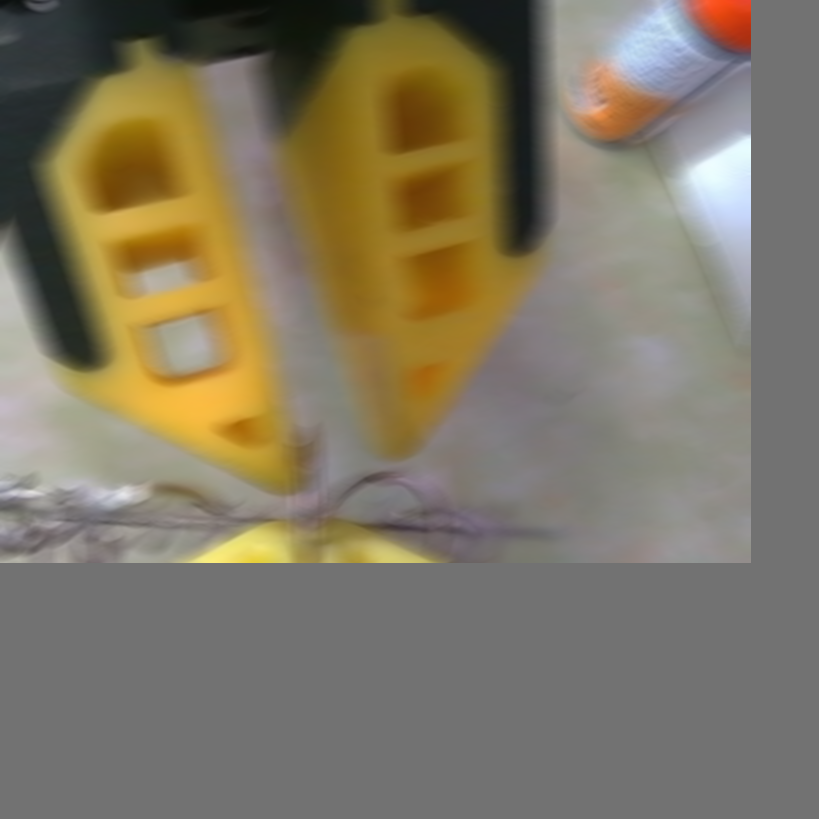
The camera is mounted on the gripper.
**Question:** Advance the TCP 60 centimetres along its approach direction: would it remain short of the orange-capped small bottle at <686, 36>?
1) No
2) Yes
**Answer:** 1

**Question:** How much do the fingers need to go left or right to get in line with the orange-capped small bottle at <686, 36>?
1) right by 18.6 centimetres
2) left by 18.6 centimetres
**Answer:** 1

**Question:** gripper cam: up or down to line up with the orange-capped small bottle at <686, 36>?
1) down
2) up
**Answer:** 2

